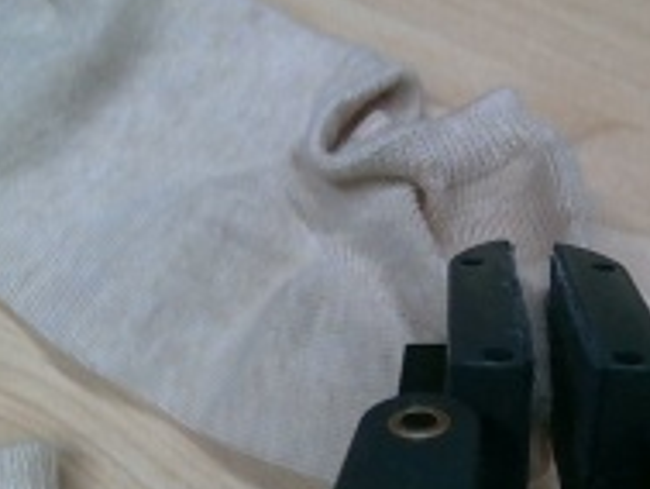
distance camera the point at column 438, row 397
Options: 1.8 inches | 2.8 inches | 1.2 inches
2.8 inches
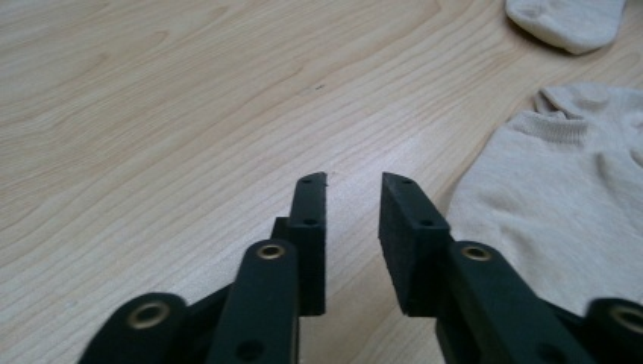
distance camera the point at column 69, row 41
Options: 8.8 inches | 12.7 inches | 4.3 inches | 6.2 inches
8.8 inches
